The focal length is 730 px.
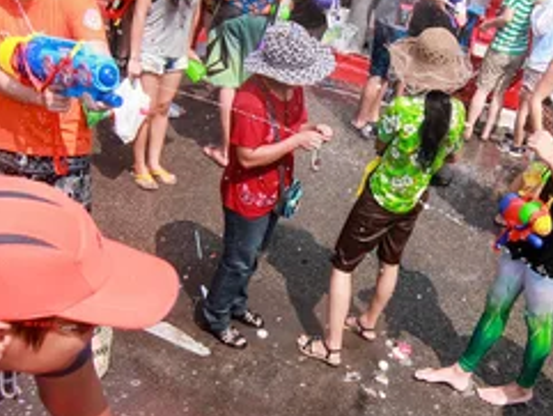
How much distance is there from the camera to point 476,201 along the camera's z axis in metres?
6.20

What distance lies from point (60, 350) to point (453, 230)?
456 cm

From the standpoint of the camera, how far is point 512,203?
11.5ft

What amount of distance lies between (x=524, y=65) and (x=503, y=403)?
393cm

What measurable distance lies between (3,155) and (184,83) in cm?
384

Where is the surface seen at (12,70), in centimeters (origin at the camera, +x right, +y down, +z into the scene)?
(-107, -56, 317)

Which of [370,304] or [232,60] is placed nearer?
[370,304]

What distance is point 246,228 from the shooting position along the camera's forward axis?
3690mm

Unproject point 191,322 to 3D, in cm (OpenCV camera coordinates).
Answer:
(-46, 64, 416)

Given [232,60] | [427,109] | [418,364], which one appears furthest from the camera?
[232,60]

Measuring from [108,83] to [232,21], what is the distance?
95.0 inches

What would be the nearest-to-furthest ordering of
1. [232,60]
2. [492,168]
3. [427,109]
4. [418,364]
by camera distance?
[427,109], [418,364], [232,60], [492,168]

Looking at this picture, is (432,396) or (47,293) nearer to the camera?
(47,293)

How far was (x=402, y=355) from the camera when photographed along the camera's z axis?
168 inches

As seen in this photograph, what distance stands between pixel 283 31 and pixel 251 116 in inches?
16.5

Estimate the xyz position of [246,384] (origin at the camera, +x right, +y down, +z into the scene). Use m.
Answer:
(-0.14, 0.92, 3.80)

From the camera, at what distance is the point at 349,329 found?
172 inches

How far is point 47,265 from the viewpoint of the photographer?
1.39 metres

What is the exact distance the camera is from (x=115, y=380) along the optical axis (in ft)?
12.0

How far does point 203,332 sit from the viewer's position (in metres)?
4.11

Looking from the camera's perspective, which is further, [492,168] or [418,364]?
[492,168]

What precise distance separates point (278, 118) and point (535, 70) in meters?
4.16

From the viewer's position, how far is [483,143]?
7.34 meters
